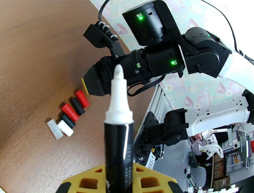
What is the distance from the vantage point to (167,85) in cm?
63.7

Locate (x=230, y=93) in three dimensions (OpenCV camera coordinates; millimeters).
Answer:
(571, -40, 506)

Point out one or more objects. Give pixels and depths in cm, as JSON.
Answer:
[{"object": "bench", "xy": [32, 63], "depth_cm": 22.1}]

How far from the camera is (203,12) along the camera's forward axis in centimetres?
37.7

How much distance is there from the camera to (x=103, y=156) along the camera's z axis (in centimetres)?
28.0

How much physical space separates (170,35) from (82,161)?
27.1 centimetres

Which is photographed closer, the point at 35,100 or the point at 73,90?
the point at 35,100

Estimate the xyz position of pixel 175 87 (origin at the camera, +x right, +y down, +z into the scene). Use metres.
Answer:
(0.275, -0.067, 0.626)

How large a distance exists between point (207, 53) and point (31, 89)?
0.982 ft

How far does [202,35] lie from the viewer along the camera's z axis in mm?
153

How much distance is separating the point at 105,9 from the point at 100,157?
627 millimetres

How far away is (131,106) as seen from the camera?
417 mm

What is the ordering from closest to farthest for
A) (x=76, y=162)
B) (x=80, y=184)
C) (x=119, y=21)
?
(x=80, y=184) < (x=76, y=162) < (x=119, y=21)

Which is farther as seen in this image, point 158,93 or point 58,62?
point 158,93

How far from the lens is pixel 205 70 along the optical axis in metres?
0.165

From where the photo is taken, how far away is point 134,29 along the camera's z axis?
173mm

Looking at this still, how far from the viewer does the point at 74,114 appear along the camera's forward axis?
0.251 meters

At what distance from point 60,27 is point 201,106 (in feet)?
2.361
